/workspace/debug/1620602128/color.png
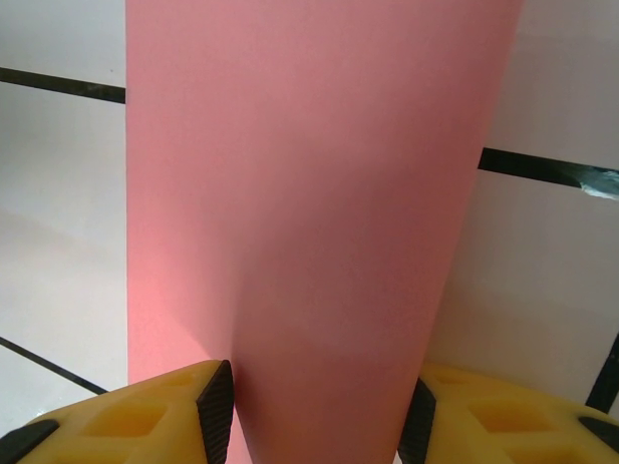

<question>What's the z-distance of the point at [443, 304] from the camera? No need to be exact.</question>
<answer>8cm</answer>
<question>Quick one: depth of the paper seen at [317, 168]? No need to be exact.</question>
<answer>7cm</answer>
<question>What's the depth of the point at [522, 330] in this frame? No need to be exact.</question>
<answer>8cm</answer>
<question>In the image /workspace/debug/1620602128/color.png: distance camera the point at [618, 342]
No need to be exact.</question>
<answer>7cm</answer>
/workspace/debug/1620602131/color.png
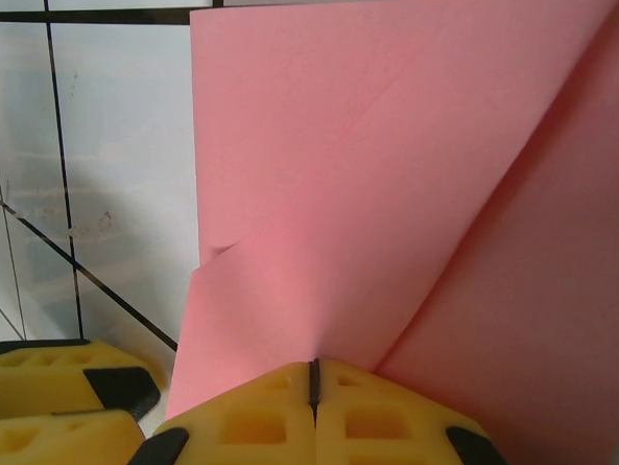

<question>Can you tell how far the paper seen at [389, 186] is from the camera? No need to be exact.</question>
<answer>7cm</answer>
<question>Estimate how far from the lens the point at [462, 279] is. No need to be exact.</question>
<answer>7cm</answer>
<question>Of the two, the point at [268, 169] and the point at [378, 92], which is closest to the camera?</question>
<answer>the point at [378, 92]</answer>
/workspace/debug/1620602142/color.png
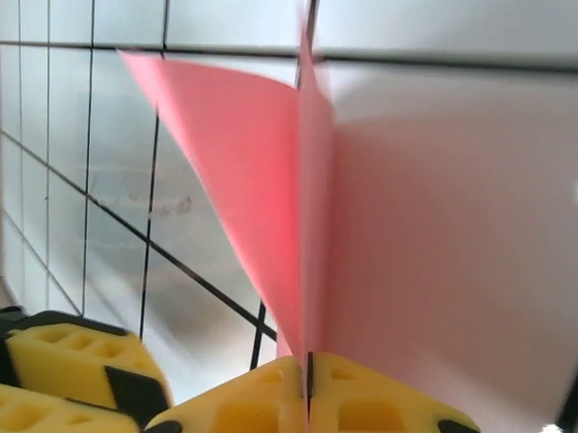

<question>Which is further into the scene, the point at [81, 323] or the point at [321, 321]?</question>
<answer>the point at [81, 323]</answer>
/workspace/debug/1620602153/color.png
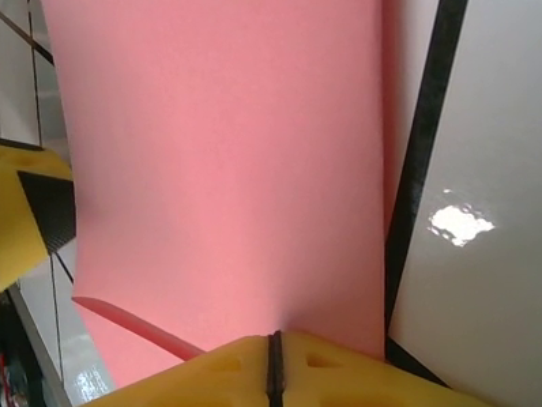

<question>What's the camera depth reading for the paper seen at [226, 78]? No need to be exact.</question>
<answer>10cm</answer>
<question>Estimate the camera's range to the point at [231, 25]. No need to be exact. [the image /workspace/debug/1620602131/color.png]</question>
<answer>9cm</answer>
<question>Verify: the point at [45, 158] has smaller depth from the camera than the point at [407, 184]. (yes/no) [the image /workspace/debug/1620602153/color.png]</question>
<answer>no</answer>
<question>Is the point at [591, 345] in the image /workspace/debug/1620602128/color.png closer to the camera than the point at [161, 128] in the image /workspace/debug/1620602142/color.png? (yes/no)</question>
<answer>yes</answer>
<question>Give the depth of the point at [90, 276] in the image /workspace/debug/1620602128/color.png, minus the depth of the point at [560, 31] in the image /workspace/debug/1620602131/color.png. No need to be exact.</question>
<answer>7cm</answer>
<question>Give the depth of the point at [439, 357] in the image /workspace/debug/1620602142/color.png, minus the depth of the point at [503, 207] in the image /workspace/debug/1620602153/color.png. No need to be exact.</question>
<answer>4cm</answer>
